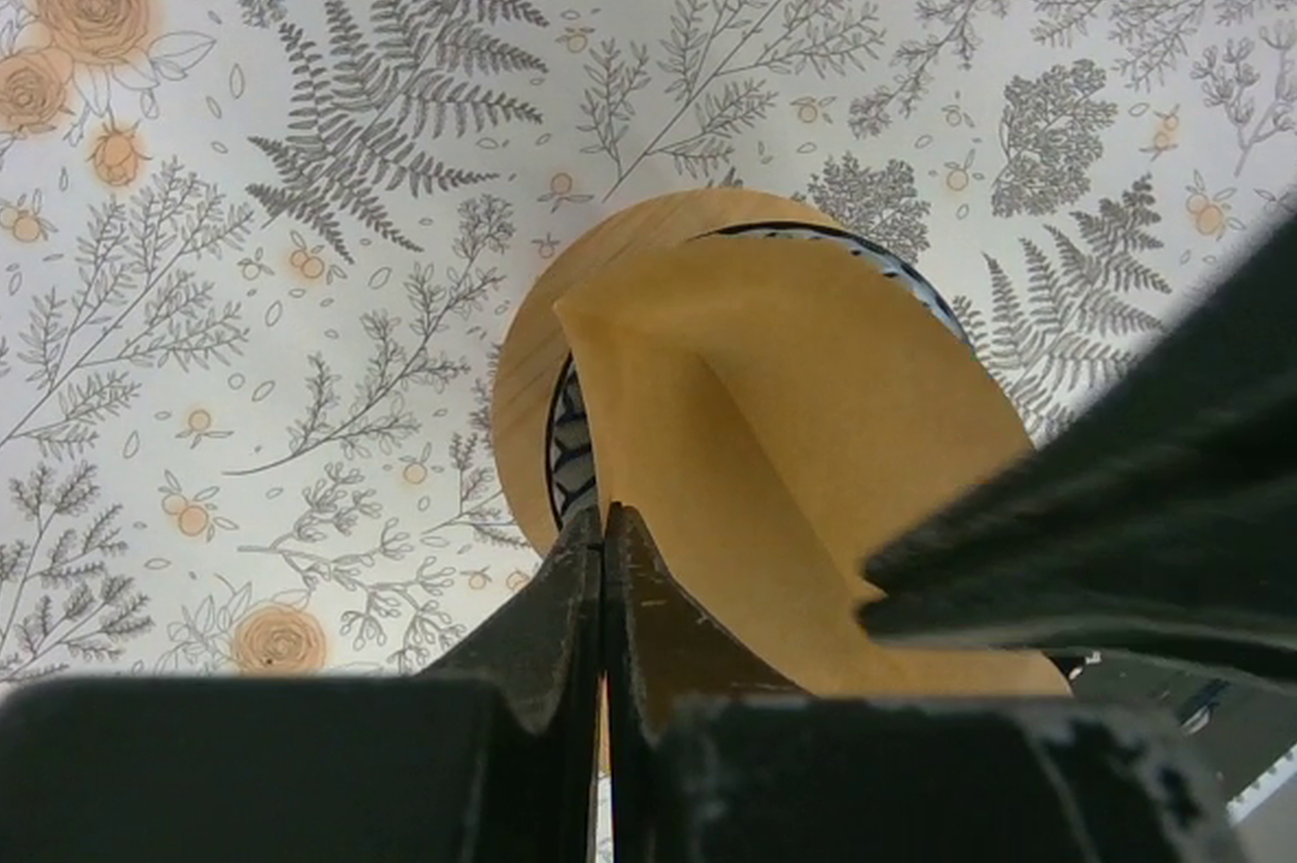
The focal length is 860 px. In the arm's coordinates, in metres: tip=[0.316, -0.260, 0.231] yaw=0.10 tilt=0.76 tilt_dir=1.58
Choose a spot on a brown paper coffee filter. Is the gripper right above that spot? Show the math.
Brown paper coffee filter: at (785, 412)
Where the gripper would land: (565, 406)
Gap right in the image ≈ 0.036 m
Gap up in the image ≈ 0.018 m
Image right, in the arm's axes = (cos(yaw), sin(yaw)) = (cos(0.10), sin(0.10)) = (0.995, 0.100)
Image up, in the arm's axes = (-sin(yaw), cos(yaw)) = (-0.100, 0.995)
Move = gap right × image right + gap up × image up = 0.036 × (0.995, 0.100) + 0.018 × (-0.100, 0.995) = (0.034, 0.022) m
Goal = tip + move = (0.316, -0.260) + (0.034, 0.022) = (0.350, -0.238) m
Length of the move = √(0.034² + 0.022²) = 0.040 m
Lined up (within 0.02 m)? 0.040 ≥ 0.02, so no
